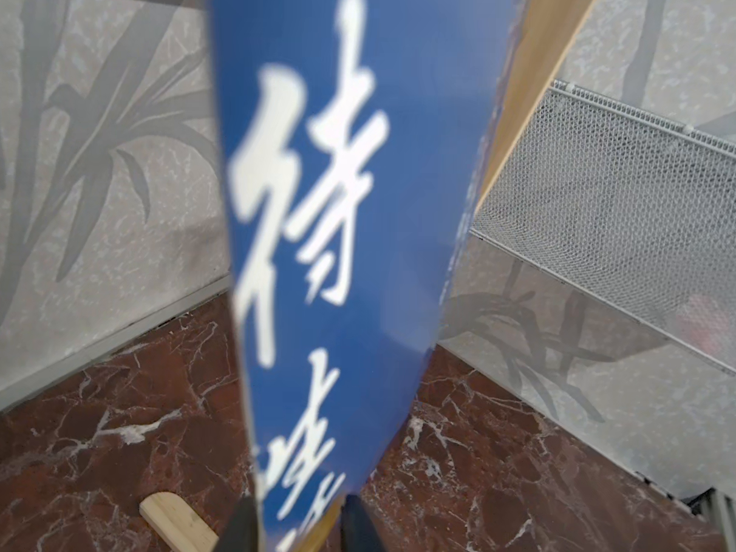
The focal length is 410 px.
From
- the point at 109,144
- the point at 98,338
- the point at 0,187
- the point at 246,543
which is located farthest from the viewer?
the point at 98,338

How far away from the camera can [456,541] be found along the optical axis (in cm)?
44.6

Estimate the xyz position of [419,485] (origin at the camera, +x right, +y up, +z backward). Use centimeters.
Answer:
(5.5, -22.6, -48.2)

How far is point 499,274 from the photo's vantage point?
2.317 feet

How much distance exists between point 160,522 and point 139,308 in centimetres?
28.1

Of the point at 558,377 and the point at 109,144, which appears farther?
the point at 558,377

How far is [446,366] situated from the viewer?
66.7 centimetres

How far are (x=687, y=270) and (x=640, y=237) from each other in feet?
0.20

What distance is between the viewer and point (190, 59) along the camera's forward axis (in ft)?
1.36

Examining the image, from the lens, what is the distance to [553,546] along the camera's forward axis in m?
0.49

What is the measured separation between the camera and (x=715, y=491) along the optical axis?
0.67 metres

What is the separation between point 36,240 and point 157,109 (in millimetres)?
175

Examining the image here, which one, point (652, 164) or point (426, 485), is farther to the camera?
point (652, 164)

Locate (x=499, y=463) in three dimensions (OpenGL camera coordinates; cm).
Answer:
(16.1, -22.5, -55.4)

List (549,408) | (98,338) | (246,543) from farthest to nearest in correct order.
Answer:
(549,408), (98,338), (246,543)

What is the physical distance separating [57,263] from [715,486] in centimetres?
91.2

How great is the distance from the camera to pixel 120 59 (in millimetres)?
348

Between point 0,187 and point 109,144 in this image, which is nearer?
point 0,187

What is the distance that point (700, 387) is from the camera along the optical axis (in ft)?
2.10

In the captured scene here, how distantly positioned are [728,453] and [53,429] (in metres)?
0.86

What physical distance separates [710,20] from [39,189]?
0.72 m

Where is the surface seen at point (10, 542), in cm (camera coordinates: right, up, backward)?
(-28.8, -20.2, -28.1)

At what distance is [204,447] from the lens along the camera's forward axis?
408 millimetres
